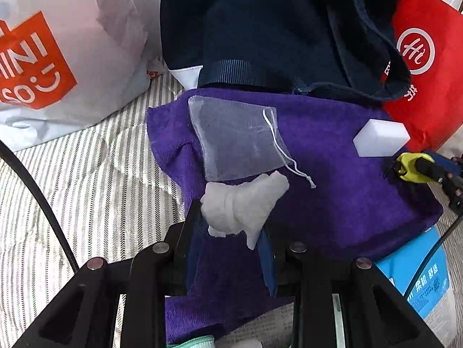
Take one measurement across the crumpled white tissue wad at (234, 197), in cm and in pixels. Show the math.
Real span ~ 3.5 cm
Edges: (208, 182), (268, 217)
Span in the image = sqrt((268 - 208)**2 + (217 - 182)**2) = 69 px
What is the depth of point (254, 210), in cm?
9.9
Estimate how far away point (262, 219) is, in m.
0.098
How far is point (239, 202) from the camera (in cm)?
10.0
